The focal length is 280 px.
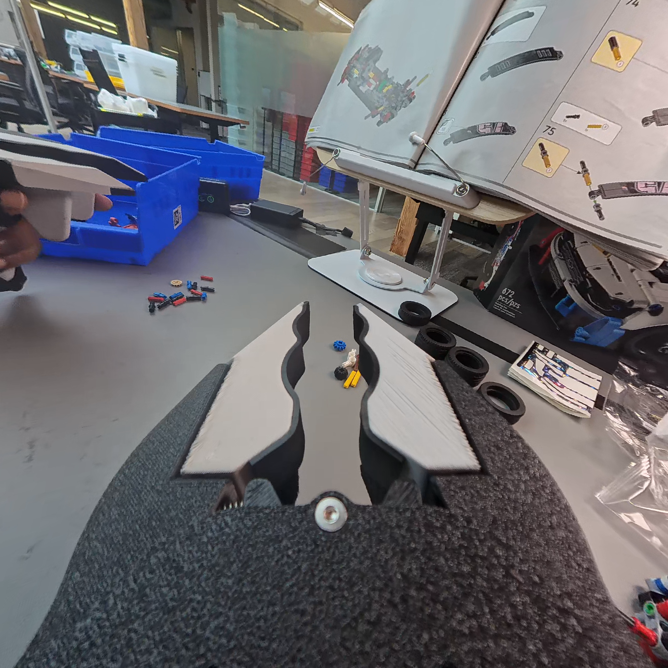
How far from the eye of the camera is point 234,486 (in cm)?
6.2

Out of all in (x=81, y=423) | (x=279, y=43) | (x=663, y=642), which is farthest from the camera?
(x=279, y=43)

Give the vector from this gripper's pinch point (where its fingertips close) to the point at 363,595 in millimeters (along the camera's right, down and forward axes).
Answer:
(4, 54, -110)

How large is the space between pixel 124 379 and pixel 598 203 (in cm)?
43.7

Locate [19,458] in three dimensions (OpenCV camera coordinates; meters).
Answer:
(-0.191, 0.075, 0.170)

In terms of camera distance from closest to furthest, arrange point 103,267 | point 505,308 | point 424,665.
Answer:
1. point 424,665
2. point 103,267
3. point 505,308

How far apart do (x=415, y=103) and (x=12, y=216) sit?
0.401m

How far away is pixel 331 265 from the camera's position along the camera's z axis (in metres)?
0.483

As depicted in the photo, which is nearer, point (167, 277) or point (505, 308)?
point (167, 277)

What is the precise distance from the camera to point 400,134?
0.338 m

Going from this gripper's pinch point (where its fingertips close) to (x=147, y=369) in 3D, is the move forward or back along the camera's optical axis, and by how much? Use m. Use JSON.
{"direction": "forward", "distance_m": 0.088}

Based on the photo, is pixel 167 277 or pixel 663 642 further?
pixel 167 277

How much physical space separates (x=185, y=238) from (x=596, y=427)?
606mm

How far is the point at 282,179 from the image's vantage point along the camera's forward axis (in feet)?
15.870

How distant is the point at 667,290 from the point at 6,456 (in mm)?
593

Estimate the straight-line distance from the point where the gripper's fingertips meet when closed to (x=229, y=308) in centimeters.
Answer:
22.0

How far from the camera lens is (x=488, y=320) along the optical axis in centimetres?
42.8

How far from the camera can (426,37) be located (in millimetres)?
321

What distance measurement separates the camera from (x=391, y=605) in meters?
0.041

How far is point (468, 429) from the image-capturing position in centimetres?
7.2

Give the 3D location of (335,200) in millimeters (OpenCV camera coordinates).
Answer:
(29, -2003, 4207)

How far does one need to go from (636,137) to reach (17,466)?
20.33 inches

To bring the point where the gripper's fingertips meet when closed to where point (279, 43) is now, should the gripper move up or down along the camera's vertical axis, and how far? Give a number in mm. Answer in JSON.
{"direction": "up", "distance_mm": 4249}

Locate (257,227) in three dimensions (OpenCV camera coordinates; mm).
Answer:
(-158, -220, 581)

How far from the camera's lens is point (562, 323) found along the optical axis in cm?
38.7

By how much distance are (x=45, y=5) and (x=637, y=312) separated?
306.36 inches
